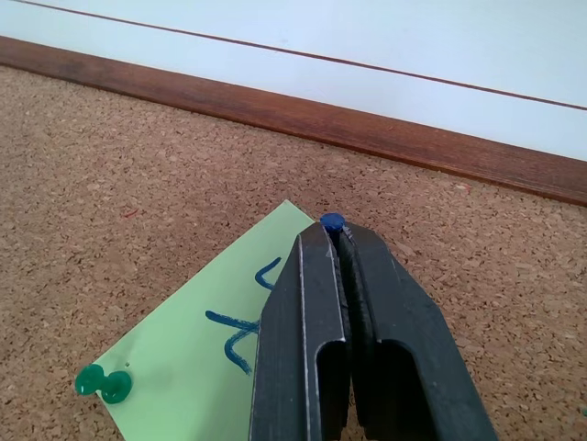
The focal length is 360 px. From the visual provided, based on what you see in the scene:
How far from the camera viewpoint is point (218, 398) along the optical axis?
0.302 feet

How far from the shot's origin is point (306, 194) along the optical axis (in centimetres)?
12.5

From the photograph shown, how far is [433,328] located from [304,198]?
0.071m

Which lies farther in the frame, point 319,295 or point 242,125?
point 242,125

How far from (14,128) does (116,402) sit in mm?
130

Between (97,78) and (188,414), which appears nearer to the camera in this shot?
(188,414)

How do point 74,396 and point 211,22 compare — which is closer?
point 74,396

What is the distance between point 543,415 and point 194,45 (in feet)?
0.698

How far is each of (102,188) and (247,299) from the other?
72 mm

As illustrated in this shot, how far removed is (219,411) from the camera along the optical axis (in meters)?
0.090

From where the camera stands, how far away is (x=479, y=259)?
0.357 feet

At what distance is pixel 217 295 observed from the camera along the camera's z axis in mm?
108

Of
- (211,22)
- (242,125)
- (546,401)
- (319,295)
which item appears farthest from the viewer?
(211,22)

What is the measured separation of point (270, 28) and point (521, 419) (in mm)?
203

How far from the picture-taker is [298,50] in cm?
18.7

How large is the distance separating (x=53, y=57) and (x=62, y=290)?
129 millimetres

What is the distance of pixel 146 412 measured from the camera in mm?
92

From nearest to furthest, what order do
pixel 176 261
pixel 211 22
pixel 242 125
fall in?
pixel 176 261
pixel 242 125
pixel 211 22

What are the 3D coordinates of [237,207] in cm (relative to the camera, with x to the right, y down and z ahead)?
(-1.8, -0.4, 12.4)

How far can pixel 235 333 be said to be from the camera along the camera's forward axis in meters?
0.101

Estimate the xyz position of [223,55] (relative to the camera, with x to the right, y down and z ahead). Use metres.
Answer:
(-0.034, -0.086, 0.189)

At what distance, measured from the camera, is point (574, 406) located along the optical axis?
87 mm

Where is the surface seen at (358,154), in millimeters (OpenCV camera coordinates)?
(26, -24, 134)
